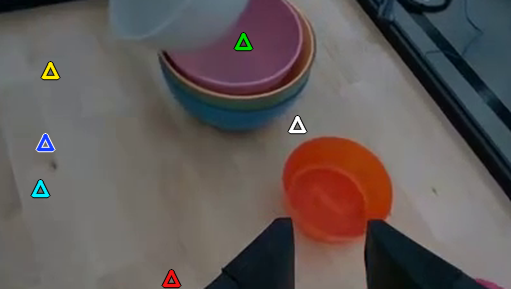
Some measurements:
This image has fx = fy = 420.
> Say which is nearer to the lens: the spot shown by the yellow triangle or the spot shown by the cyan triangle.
The spot shown by the cyan triangle
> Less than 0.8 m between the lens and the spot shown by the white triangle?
Yes
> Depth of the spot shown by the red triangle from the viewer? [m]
~0.406 m
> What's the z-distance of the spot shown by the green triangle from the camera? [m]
~0.473 m
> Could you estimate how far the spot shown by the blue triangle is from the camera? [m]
~0.469 m
